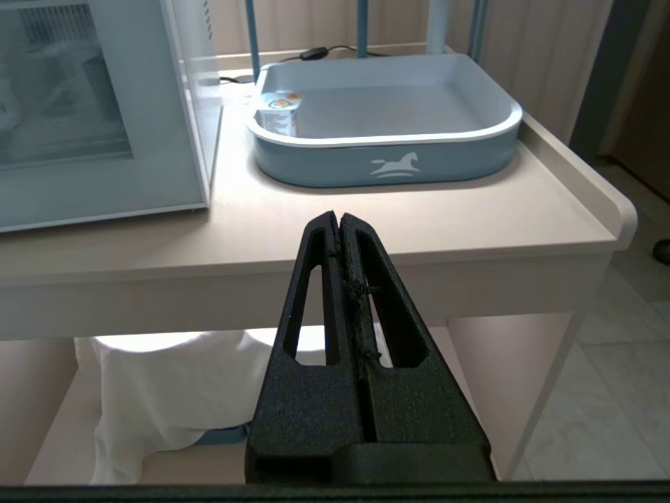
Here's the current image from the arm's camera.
Operator: How distant is the spot at column 248, row 217 from the spot at column 64, row 305 (inches)?
Robot: approximately 8.3 inches
Operator: Kindly provide the distance between the spot at column 664, row 129 and the spot at column 29, row 126. (Unit: inches)
Robot: approximately 94.2 inches
Operator: Is it more than 9 inches from the camera to the spot at column 29, row 126? Return a boolean.
Robot: true
